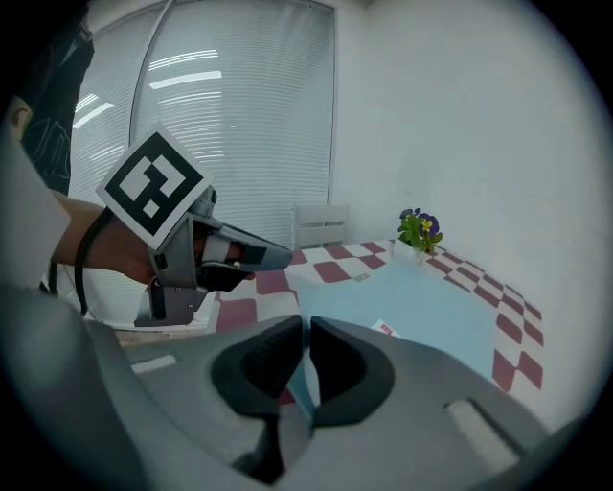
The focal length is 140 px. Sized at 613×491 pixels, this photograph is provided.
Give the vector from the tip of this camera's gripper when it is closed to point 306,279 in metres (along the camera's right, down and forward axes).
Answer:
(0.003, 0.017, 0.194)

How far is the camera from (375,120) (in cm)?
66.0

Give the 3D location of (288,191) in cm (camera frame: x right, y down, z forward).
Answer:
(-10.1, -29.0, 73.3)

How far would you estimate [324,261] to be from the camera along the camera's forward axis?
37.2cm

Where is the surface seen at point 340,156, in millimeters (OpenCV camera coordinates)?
(181, -498, 722)

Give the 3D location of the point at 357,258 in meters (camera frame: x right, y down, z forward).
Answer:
(0.138, 0.034, 0.390)

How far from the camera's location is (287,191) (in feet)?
2.399

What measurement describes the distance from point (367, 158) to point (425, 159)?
1.183 feet

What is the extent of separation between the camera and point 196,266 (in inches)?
4.29

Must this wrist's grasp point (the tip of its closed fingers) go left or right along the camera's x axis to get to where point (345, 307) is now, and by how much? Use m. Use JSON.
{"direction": "right", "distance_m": 0.067}

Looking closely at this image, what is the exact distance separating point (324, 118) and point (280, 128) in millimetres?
248

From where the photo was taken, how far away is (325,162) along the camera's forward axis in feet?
2.387

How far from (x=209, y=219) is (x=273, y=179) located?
67.4 centimetres

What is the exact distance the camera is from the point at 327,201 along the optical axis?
82.4 centimetres

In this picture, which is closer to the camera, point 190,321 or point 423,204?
point 190,321

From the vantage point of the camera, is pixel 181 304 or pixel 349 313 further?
pixel 349 313

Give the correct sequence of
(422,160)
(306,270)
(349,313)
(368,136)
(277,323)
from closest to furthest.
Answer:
(277,323)
(349,313)
(306,270)
(422,160)
(368,136)

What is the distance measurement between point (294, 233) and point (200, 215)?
26.33 inches

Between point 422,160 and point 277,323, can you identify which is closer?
point 277,323

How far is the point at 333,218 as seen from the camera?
2.737 feet

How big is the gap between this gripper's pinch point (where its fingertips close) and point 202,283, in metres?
0.100

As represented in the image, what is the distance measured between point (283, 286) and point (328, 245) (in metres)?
0.680

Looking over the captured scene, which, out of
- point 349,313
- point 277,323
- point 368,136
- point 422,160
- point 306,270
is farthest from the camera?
point 368,136

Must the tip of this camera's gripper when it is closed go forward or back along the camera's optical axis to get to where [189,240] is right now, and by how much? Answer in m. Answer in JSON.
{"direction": "back", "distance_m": 0.025}

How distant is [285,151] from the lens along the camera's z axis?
0.645 metres

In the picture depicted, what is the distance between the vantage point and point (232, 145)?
21.79 inches

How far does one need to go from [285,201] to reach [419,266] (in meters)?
0.659
